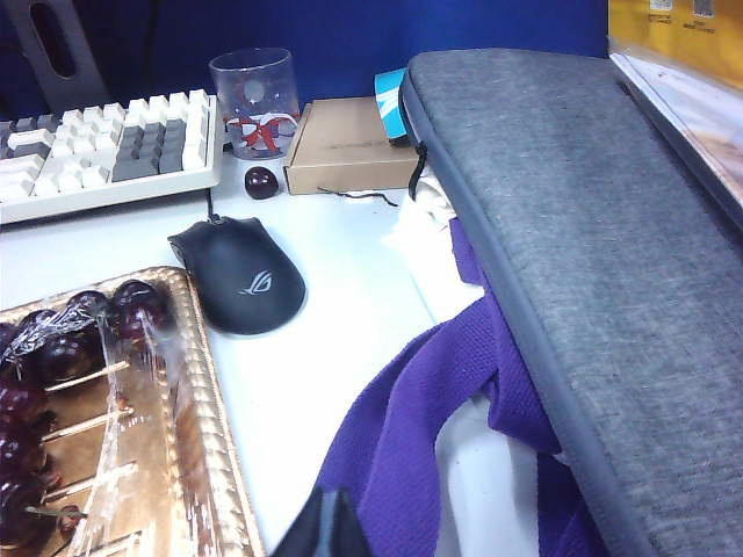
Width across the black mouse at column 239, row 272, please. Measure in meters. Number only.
0.059
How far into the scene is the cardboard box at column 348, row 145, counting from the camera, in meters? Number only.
0.466
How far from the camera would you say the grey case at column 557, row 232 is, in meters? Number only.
0.220
